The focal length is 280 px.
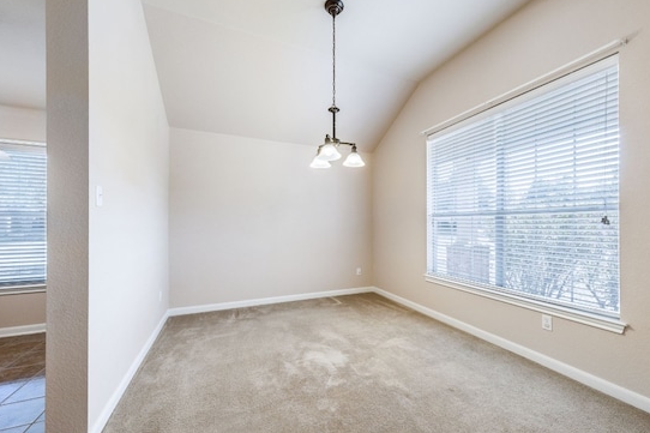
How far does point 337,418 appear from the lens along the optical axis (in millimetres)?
1754

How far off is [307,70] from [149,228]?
2478 mm

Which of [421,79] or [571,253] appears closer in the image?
[571,253]

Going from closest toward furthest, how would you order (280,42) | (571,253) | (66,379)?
(66,379) → (571,253) → (280,42)

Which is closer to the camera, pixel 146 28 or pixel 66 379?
pixel 66 379

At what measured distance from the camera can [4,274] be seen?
3368mm

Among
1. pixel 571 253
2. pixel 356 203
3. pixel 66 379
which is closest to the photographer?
pixel 66 379

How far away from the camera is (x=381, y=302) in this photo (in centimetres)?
429

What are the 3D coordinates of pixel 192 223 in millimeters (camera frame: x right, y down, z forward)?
(-1807, 109, 4023)

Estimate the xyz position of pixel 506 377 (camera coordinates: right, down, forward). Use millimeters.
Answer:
(1436, 1267, 2132)

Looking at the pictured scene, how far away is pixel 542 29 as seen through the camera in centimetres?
234

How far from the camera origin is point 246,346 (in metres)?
2.88

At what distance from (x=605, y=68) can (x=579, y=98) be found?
0.73ft

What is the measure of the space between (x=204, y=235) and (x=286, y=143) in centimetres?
182

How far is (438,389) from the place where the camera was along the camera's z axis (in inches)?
79.7

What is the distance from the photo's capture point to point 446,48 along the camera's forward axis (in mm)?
3106

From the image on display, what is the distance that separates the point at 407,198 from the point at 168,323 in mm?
3543

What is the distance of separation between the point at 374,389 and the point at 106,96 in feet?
8.72

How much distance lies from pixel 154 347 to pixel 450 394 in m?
2.74

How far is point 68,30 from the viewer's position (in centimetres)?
158

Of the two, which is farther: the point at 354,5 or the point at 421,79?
the point at 421,79

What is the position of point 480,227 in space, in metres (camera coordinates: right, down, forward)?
(1.71, 0.12, 3.02)

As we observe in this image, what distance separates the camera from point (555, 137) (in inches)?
89.6
